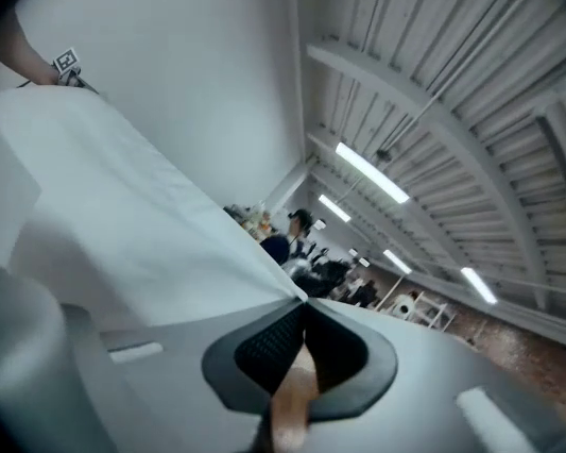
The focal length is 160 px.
**Question:** Which of these two is further from the camera: point x=182, y=132, point x=330, y=86?
A: point x=182, y=132 B: point x=330, y=86
**Answer:** B

**Question:** Which of these two is further from the camera: point x=259, y=96, point x=243, y=168?
A: point x=259, y=96 B: point x=243, y=168
**Answer:** B

**Question:** What's the camera's distance to point x=427, y=163?
A: 5.1 ft B: 2.7 ft
**Answer:** A

**Question:** Find the distance between point x=202, y=151 and the camera.
A: 5.2 ft B: 16.1 ft C: 9.1 ft
**Answer:** A

